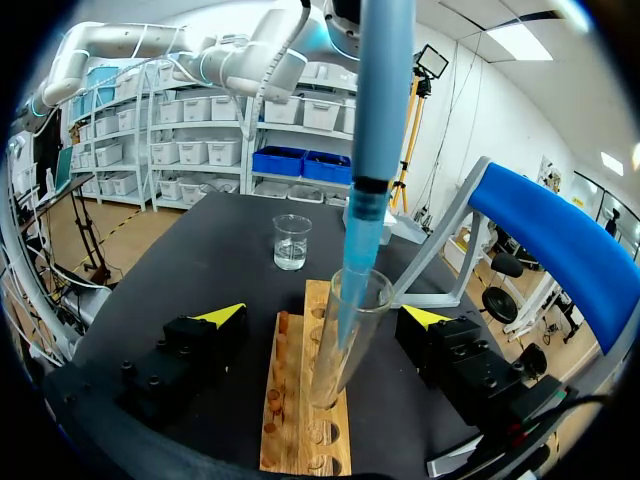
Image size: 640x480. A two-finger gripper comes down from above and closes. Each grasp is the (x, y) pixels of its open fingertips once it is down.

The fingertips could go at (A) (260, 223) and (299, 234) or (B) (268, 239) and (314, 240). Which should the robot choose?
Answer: B

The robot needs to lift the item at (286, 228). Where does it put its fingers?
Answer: [[266, 235], [315, 240]]

